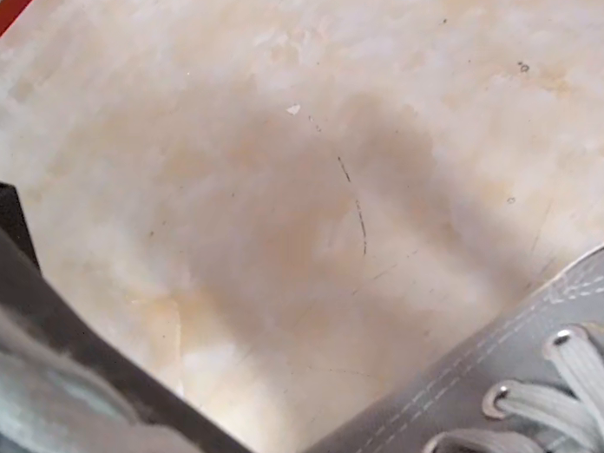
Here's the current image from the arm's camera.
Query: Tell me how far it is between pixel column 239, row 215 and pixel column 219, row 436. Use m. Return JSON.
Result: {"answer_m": 0.174}
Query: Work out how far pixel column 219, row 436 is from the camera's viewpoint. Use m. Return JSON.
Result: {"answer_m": 0.084}
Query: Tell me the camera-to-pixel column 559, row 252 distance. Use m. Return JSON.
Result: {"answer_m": 0.172}
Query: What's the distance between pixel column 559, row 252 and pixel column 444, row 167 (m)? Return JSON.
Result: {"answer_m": 0.053}
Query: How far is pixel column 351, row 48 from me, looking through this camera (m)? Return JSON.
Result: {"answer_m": 0.271}
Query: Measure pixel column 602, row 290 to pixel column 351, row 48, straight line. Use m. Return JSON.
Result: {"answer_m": 0.174}
